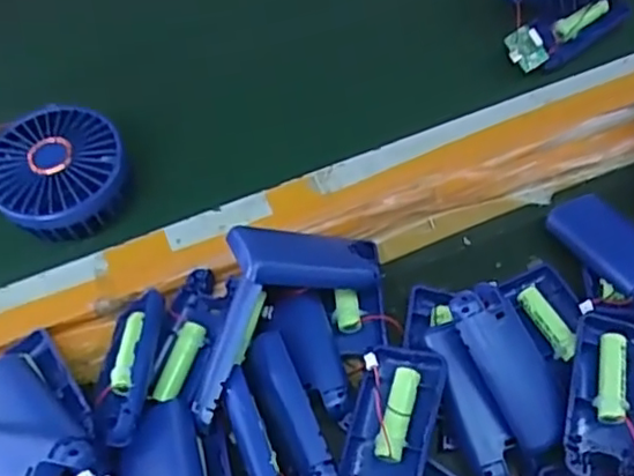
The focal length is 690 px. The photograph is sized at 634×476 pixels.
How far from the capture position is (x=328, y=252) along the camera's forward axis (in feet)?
1.350

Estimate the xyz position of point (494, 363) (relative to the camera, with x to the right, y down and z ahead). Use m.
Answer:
(0.097, 0.069, 0.375)

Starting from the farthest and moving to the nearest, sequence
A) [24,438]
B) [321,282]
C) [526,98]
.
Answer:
1. [526,98]
2. [321,282]
3. [24,438]

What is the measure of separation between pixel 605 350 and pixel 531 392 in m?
0.052

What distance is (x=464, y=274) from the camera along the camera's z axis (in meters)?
0.445

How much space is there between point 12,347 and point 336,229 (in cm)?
20.7

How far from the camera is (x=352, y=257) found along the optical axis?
1.370 feet

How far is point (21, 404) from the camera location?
0.378 meters

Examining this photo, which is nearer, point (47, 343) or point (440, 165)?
point (47, 343)

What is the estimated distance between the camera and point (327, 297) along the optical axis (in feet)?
1.400

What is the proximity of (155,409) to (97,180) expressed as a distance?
0.151m

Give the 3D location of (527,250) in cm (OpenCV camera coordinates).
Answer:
(14.0, 0.8, 45.8)

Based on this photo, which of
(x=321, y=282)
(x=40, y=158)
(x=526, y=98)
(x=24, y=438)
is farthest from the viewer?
(x=526, y=98)

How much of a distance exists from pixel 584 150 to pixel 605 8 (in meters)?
0.126

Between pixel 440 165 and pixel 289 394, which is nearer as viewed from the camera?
pixel 289 394

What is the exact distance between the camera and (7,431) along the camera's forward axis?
364 millimetres

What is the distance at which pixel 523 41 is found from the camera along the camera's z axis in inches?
19.44

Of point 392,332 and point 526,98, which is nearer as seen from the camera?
point 392,332

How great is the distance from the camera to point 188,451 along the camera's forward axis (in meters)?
0.350

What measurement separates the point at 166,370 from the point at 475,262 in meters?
0.206

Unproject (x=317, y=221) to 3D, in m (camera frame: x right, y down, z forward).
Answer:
(0.000, -0.011, 0.455)

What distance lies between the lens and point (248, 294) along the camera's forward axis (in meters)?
0.380

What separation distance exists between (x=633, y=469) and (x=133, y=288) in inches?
11.88
